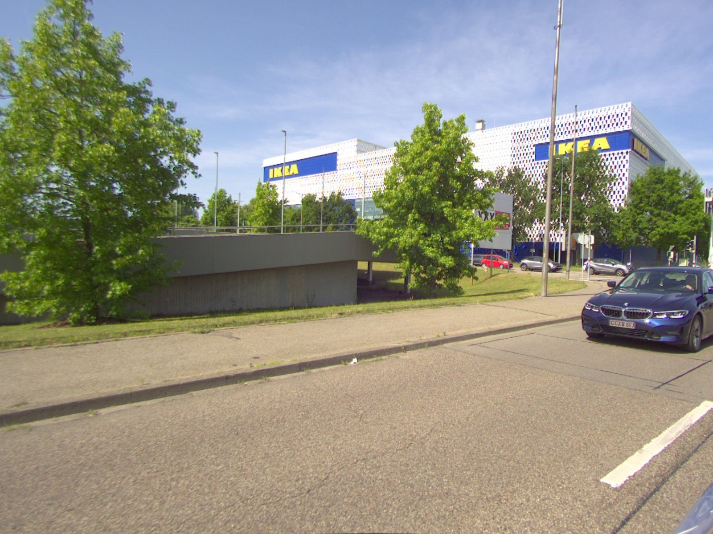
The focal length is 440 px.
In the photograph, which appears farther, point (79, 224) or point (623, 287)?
point (79, 224)

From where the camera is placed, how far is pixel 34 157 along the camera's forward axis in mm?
9202

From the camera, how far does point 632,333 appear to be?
24.8ft

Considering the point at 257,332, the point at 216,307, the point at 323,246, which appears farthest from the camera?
the point at 323,246

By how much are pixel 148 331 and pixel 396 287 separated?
89.1 feet

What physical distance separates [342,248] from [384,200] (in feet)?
9.15

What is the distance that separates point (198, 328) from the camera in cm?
775

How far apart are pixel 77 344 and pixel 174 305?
941 cm

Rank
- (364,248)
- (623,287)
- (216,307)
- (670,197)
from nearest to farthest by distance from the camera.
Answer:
(623,287)
(216,307)
(364,248)
(670,197)

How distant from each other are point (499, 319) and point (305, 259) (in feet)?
32.5

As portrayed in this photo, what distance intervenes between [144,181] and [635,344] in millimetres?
10990

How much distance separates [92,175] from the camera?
9.35 metres

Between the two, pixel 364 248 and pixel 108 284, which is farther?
pixel 364 248

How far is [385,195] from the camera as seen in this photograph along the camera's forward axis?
61.1 feet

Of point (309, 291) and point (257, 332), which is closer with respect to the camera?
point (257, 332)

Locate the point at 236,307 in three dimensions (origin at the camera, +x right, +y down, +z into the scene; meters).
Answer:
(-4.58, 1.48, 17.14)

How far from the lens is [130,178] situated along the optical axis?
10688 mm

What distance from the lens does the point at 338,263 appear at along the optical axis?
67.1 feet

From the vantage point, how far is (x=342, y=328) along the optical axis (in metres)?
8.29

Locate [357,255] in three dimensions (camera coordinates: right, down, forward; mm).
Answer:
(42, -510, 20176)

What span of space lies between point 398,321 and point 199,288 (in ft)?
31.2

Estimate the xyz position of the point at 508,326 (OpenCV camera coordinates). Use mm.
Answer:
(3205, 1206, 9225)

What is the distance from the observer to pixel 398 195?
736 inches
